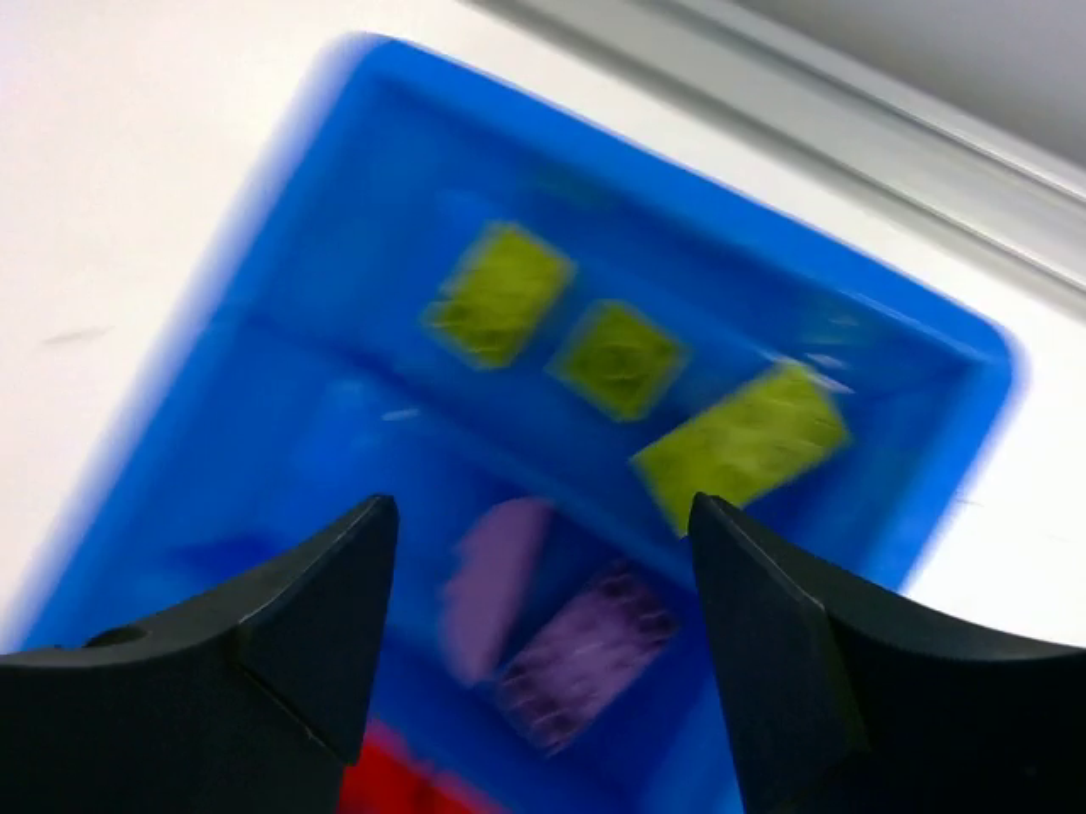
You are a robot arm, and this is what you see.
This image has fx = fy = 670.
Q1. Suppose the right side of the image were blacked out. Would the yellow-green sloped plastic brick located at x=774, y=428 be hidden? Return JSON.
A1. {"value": "yes"}

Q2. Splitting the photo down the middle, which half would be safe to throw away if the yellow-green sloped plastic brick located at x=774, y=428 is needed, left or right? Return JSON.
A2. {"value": "left"}

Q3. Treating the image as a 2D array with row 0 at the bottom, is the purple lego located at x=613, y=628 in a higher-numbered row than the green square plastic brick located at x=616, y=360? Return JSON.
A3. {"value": "no"}

